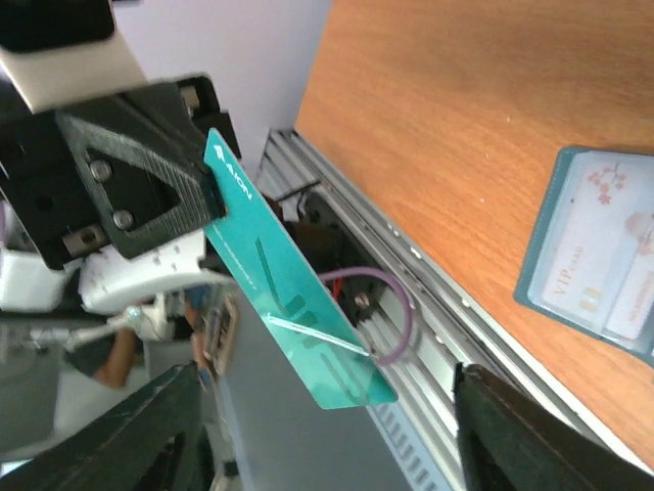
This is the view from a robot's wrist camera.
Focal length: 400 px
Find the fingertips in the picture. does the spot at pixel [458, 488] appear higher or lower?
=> lower
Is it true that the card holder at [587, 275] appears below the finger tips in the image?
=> no
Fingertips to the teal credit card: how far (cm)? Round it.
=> 3 centimetres
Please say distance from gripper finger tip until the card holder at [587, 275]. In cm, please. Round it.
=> 19 centimetres
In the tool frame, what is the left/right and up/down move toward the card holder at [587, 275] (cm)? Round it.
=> 15 centimetres right and 4 centimetres down
